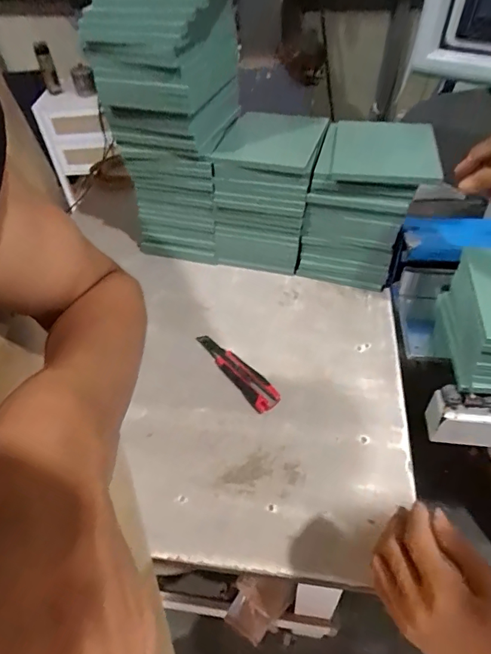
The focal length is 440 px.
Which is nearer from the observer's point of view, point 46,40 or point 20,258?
point 20,258

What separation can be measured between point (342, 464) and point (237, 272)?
412 mm

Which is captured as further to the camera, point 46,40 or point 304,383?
point 46,40

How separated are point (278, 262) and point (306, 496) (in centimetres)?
42.8

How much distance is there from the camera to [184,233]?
0.831m

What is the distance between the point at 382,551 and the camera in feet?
1.149

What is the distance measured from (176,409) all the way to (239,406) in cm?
9.1

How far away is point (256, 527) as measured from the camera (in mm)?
519

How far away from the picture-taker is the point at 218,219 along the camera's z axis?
2.565 ft

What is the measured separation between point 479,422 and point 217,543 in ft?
1.297

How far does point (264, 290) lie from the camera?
0.801 metres

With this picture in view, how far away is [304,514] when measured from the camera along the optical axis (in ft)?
1.733

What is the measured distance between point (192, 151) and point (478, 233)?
46.9 cm

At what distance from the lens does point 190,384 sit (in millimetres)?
664

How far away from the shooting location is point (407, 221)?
27.40 inches

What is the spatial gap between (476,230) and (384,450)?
14.80 inches

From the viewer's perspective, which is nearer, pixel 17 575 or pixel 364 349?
pixel 17 575

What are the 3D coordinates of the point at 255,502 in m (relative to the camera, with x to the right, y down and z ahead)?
(0.013, 0.217, 0.540)

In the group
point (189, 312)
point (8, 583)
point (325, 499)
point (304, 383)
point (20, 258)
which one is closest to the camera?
point (8, 583)

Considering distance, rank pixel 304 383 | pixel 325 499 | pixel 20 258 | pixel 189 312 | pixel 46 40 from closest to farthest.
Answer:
pixel 20 258 → pixel 325 499 → pixel 304 383 → pixel 189 312 → pixel 46 40

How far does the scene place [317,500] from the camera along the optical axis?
53.8cm

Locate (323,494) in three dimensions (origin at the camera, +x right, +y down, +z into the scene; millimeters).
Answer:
(97, 208, 544)

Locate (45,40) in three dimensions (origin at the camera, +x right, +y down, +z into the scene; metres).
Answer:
(-0.896, -1.284, 1.963)
